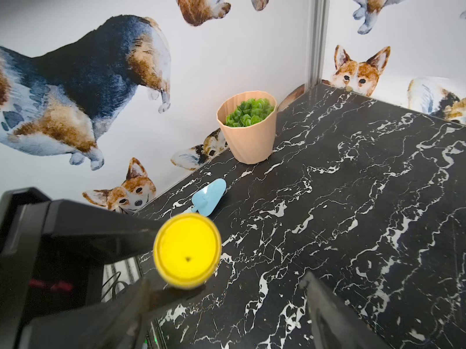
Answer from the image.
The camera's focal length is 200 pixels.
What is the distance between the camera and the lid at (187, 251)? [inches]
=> 3.5 inches.
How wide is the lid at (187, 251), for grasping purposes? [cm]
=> 3.1 centimeters.
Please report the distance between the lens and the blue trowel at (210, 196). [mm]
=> 443 millimeters.
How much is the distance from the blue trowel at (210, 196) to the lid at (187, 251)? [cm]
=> 35.5 centimeters.
